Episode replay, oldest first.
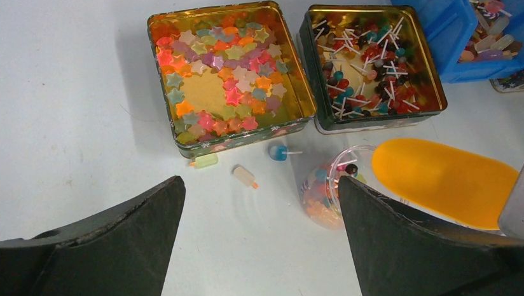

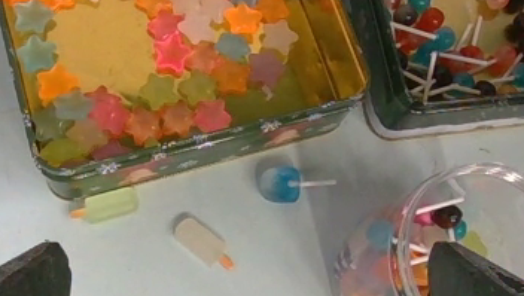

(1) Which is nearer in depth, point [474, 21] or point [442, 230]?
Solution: Should be point [442, 230].
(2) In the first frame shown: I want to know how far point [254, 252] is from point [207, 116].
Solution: roughly 17.6 centimeters
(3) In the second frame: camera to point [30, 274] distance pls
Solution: Estimated at 12.3 centimeters.
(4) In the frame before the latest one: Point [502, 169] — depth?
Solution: Somewhere near 22.1 centimeters.
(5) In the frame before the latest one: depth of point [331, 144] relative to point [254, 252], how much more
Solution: By about 5.6 centimeters.
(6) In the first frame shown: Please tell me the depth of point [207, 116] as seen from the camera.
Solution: Approximately 34.7 centimeters.
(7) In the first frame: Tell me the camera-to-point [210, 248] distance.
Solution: Depth: 31.4 centimeters.
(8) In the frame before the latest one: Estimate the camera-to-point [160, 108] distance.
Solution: The depth is 35.0 centimeters.
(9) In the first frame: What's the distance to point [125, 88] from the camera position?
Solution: Somewhere near 34.9 centimeters.
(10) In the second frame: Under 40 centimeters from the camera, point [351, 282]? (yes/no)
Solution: yes
